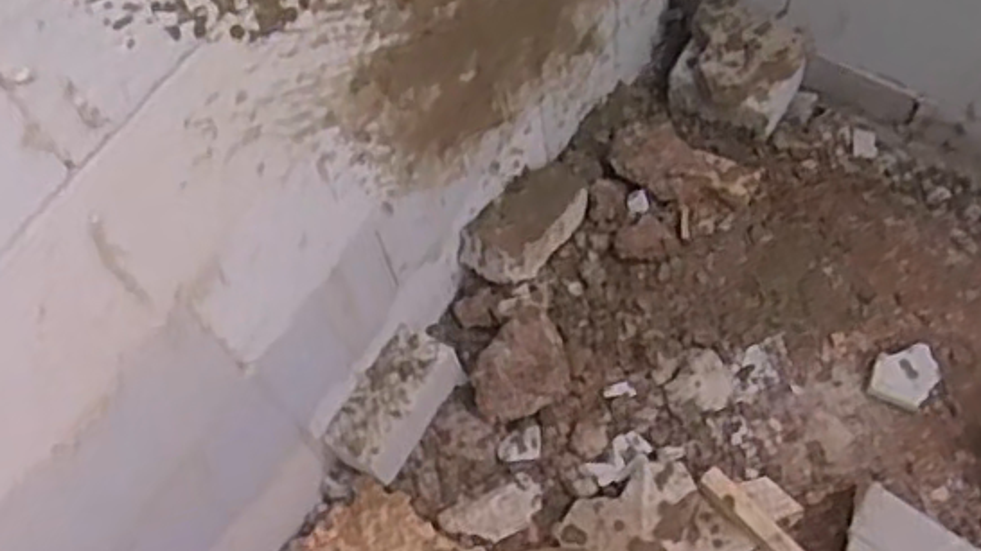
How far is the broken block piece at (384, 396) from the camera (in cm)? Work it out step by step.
Edge pixels: (437, 341), (349, 466)
Physical size ≈ 21.1 cm
Size in pixels = √((437 − 349)² + (466 − 341)²) = 153 px
Focal length ≈ 1010 px
Depth = focal length × physical size / size in pixels = 1010 × 21.1 / 153 = 139.3 cm
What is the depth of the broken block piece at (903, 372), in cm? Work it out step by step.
Edge pixels: (869, 376), (941, 376)
Physical size ≈ 10.1 cm
Size in pixels = 941 − 869 = 72 px
Depth = focal length × physical size / size in pixels = 1010 × 10.1 / 72 = 141.7 cm
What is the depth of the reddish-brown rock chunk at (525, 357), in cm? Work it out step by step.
Edge pixels: (523, 307), (523, 418)
Physical size ≈ 15.3 cm
Size in pixels = 418 − 307 = 111 px
Depth = focal length × physical size / size in pixels = 1010 × 15.3 / 111 = 139.2 cm
